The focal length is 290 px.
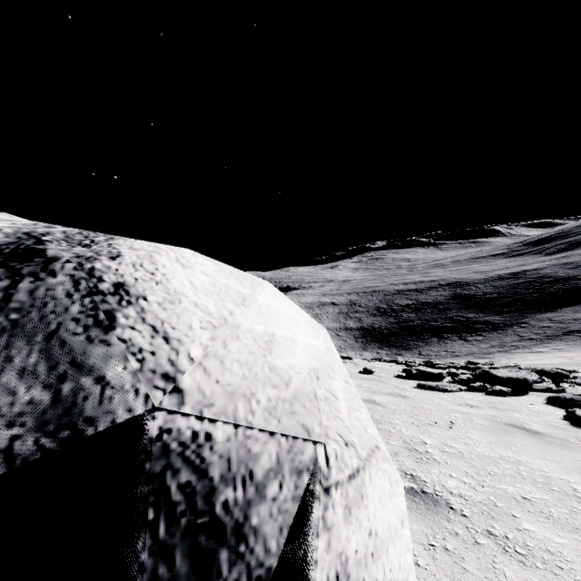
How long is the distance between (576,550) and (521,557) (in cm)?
44

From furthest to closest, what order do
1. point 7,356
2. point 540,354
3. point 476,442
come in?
1. point 540,354
2. point 476,442
3. point 7,356

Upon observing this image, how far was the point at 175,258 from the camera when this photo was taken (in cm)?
206

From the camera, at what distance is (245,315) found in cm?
186

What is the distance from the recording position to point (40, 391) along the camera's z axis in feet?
3.62

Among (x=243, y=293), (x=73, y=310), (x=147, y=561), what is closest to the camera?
(x=147, y=561)

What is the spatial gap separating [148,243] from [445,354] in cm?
5746

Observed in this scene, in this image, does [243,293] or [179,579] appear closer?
[179,579]

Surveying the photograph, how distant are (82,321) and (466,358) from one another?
52.8 meters

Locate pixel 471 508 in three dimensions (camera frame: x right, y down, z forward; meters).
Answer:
(1.46, 1.76, 2.35)

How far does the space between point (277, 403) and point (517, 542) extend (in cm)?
209

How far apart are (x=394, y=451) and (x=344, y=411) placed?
218 cm

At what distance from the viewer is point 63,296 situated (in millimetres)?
1388

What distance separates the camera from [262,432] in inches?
50.6

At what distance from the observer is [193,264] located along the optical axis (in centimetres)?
210

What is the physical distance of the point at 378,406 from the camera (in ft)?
17.8

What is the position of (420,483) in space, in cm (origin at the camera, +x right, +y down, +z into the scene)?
(120, 178, 268)

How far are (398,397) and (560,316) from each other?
6466 centimetres

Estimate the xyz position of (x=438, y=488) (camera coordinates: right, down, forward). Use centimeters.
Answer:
(132, 178, 261)

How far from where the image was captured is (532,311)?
58.8 m

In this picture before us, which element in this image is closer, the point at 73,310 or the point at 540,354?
the point at 73,310

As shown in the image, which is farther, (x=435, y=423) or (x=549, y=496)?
(x=435, y=423)

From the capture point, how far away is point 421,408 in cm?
541
